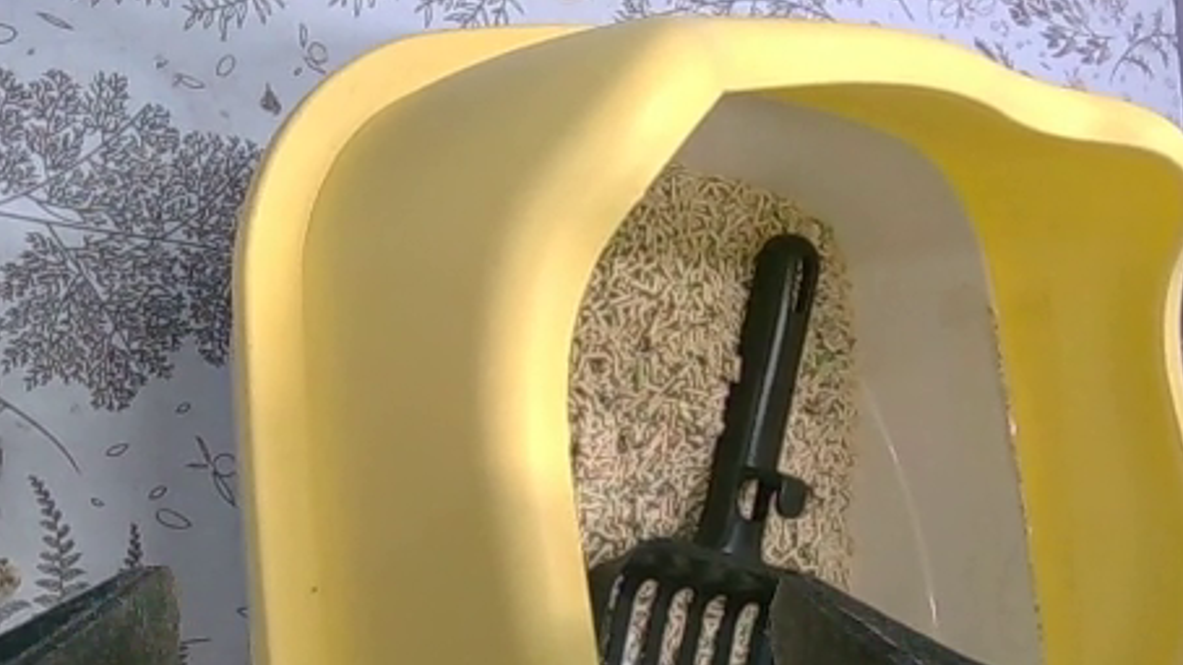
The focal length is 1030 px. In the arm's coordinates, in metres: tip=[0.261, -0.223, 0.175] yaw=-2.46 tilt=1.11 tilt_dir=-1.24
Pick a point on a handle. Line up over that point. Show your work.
Handle: at (785, 264)
Going straight down, the gripper lands at: (319, 599)
Error right in the image ≈ 0.191 m
Error up in the image ≈ 0.115 m
Image right, in the arm's axes = (cos(yaw), sin(yaw)) = (cos(-2.46), sin(-2.46)) = (-0.777, -0.630)
Image up, in the arm's axes = (-sin(yaw), cos(yaw)) = (0.630, -0.777)
Move = error right × image right + error up × image up = 0.191 × (-0.777, -0.630) + 0.115 × (0.630, -0.777) = (-0.076, -0.210) m
Goal = tip + move = (0.261, -0.223) + (-0.076, -0.210) = (0.185, -0.433) m
Length of the move = √((-0.076)² + (-0.210)²) = 0.223 m
Already lined up (within 0.02 m)? 0.223 ≥ 0.02, so no
